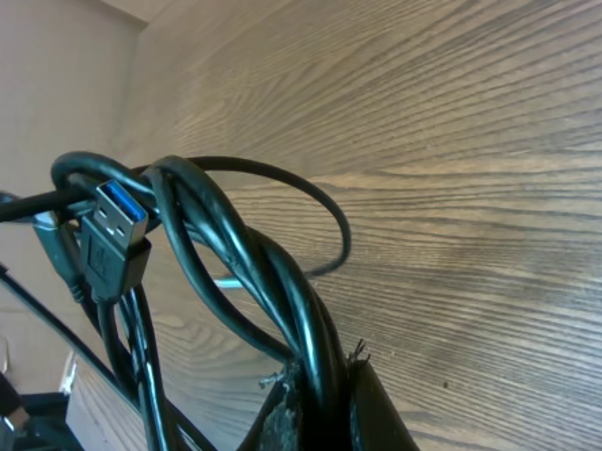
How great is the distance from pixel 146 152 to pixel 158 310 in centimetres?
30.3

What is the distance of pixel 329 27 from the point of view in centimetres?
42.2

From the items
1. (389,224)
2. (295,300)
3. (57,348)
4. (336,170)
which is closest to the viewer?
(295,300)

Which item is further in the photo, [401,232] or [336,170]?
[336,170]

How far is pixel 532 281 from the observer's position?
0.761ft

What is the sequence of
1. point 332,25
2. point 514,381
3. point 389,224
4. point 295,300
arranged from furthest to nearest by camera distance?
1. point 332,25
2. point 389,224
3. point 514,381
4. point 295,300

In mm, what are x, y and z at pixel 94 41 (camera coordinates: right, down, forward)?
(-426, -384, 955)

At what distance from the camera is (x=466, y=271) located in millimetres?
265

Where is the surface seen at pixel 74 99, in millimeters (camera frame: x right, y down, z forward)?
(-457, -256, 939)

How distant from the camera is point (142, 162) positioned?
2.642 ft

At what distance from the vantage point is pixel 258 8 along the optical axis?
0.547 meters

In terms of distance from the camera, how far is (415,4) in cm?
33.6

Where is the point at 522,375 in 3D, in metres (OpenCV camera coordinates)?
(0.120, 0.082, 0.229)

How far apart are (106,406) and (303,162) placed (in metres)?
0.570

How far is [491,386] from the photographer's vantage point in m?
0.242

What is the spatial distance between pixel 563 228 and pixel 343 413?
20.0cm

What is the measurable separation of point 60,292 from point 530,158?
908mm

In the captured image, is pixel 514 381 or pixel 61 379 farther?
pixel 61 379

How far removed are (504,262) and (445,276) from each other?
41 mm

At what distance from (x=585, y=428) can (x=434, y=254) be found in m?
0.127

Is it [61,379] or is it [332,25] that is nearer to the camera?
[332,25]

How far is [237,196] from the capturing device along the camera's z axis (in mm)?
508

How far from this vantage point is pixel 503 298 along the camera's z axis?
0.801 feet
